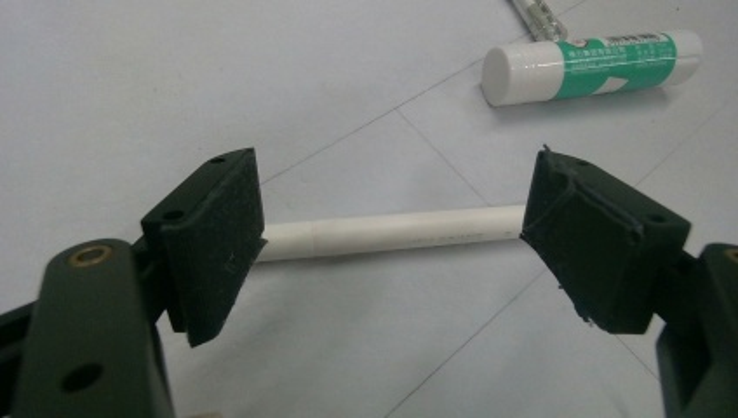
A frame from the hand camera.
How broad is the glue stick? Roughly is fine. Answer in a sentence. A gripper closing on the glue stick needs an opening of about 24 millimetres.
What would the glue stick measure tip to tip? Roughly is fine. Answer in a sentence. Lengthwise, the glue stick comes in at around 98 millimetres.
What is the depth value of the glue stick? Roughly is fine. Answer in a sentence. As far as I can tell, the glue stick is 163 millimetres from the camera.
